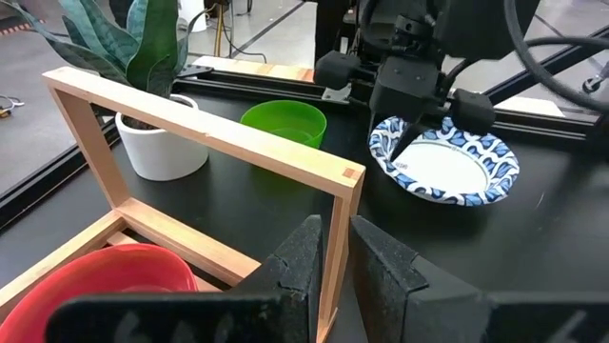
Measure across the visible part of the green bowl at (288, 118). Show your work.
True size: about 11.4 cm
Edges: (253, 106), (325, 130)
Apparent size = sqrt((325 - 253)^2 + (130 - 106)^2) = 76 px
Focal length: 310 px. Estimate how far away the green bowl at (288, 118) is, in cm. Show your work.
Depth = focal length * true size / apparent size = 310 * 11.4 / 76 = 46.5 cm
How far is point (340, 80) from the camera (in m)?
0.318
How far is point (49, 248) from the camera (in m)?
0.307
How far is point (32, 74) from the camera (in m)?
2.578
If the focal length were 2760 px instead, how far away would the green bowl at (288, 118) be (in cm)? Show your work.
Depth = focal length * true size / apparent size = 2760 * 11.4 / 76 = 414.0 cm
